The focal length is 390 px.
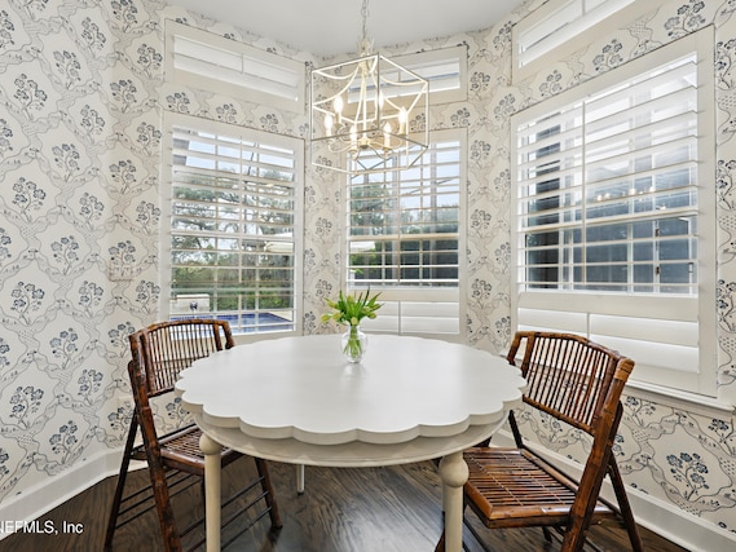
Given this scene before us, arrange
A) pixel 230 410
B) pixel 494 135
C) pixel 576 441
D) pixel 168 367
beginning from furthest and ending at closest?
pixel 494 135 → pixel 576 441 → pixel 168 367 → pixel 230 410

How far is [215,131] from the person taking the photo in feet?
8.93

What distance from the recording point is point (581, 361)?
1.52m

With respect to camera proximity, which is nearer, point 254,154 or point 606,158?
point 606,158

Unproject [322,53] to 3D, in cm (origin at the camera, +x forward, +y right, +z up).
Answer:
(315, -37, 180)

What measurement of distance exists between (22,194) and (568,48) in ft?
9.89

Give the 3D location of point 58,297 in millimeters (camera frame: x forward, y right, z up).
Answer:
(2021, -1646, -117)

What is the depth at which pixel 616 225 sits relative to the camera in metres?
2.09

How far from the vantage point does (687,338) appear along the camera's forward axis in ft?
5.94

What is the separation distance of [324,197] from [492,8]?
173 centimetres

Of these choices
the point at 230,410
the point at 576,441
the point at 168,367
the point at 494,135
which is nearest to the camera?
the point at 230,410

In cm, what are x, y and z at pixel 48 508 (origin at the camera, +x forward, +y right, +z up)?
(193, -163, -119)

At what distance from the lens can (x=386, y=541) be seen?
1.77m

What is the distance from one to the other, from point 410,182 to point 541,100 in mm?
995

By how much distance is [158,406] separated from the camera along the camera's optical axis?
2.50 metres

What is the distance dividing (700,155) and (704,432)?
1.20 metres

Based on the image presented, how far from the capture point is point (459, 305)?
2889 mm

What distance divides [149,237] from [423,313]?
1.97 meters

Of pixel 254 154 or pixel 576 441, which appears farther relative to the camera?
pixel 254 154

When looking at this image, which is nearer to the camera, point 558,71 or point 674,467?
point 674,467

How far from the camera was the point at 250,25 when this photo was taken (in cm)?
281

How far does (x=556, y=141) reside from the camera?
232cm

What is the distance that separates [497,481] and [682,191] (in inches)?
60.3
